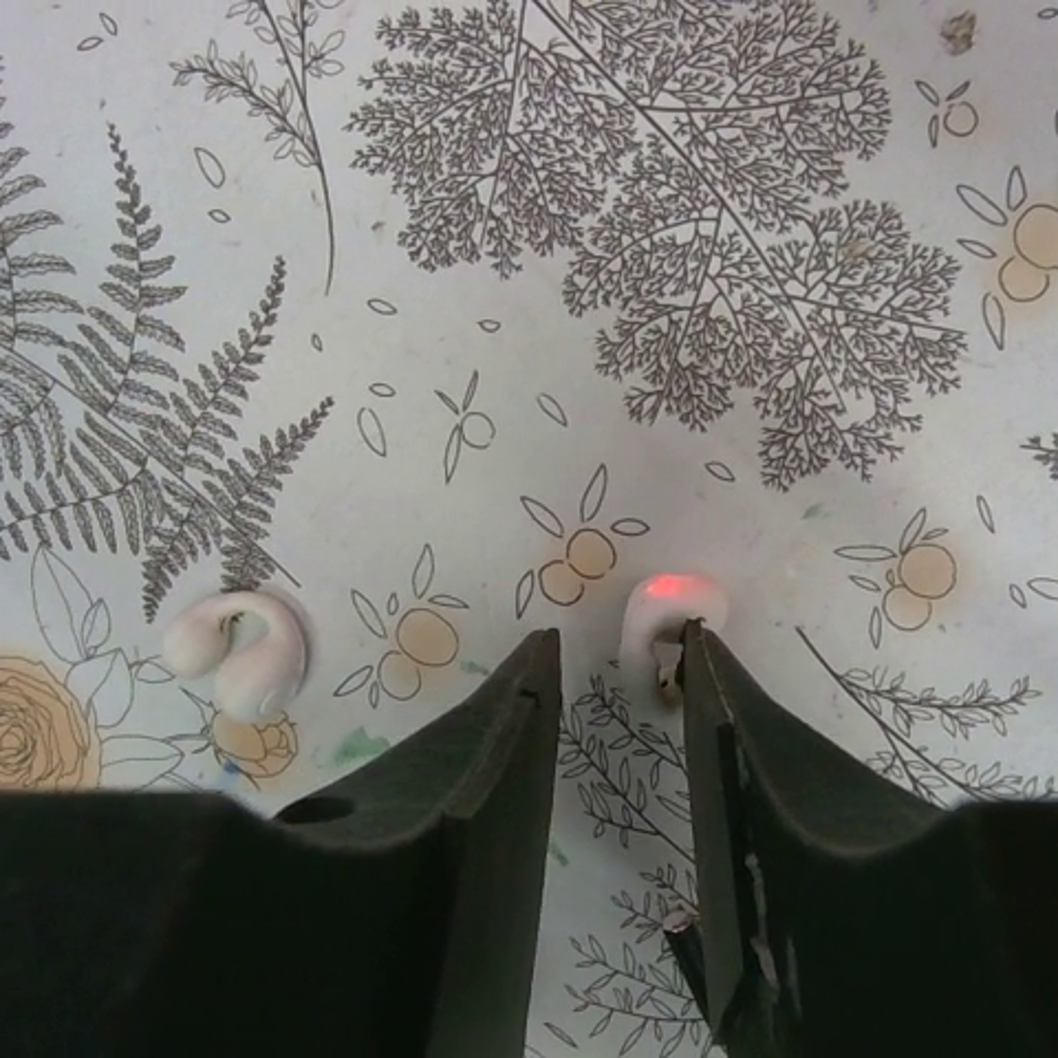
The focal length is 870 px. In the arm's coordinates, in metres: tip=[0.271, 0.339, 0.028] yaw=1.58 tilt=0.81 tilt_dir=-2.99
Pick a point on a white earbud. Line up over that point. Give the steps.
White earbud: at (666, 613)
Going straight down, the gripper lands at: (632, 635)
Offset right in the picture ~ 0.006 m
Offset up in the picture ~ 0.004 m
Picture right, in the arm's axes = (cos(yaw), sin(yaw)) = (cos(1.58), sin(1.58)) = (-0.009, 1.000)
Picture up, in the arm's axes = (-sin(yaw), cos(yaw)) = (-1.000, -0.009)
Move = offset right * picture right + offset up * picture up = 0.006 * (-0.009, 1.000) + 0.004 * (-1.000, -0.009) = (-0.004, 0.006) m
Goal = tip + move = (0.271, 0.339) + (-0.004, 0.006) = (0.267, 0.345) m
Length of the move = sqrt((-0.004)**2 + 0.006**2) = 0.007 m
Lined up to begin with (within 0.02 m)? 0.007 < 0.02, so yes
